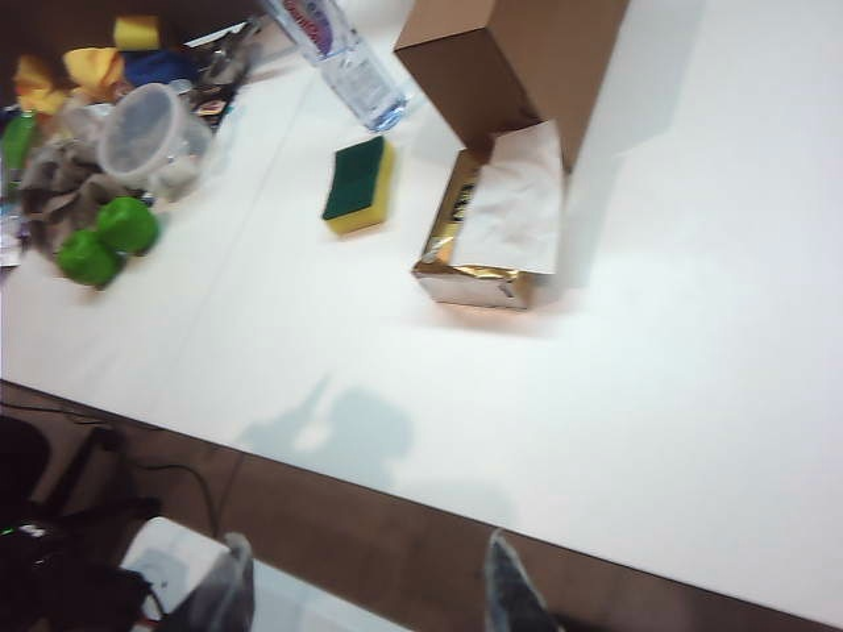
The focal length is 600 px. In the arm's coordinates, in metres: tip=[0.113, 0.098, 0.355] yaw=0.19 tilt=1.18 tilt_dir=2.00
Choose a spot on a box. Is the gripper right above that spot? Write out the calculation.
Box: pixel (498, 65)
Going straight down, the gripper lands: below the image
Error right in the image ≈ -0.045 m
Error up in the image ≈ 0.389 m
Image right, in the arm's axes = (cos(yaw), sin(yaw)) = (cos(0.19), sin(0.19)) = (0.982, 0.189)
Image up, in the arm's axes = (-sin(yaw), cos(yaw)) = (-0.189, 0.982)
Move = error right × image right + error up × image up = -0.045 × (0.982, 0.189) + 0.389 × (-0.189, 0.982) = (-0.118, 0.373) m
New position = tip + move = (0.113, 0.098) + (-0.118, 0.373) = (-0.005, 0.471) m
Length of the move = √((-0.118)² + 0.373²) = 0.391 m
Lined up (within 0.02 m)? 0.391 ≥ 0.02, so no
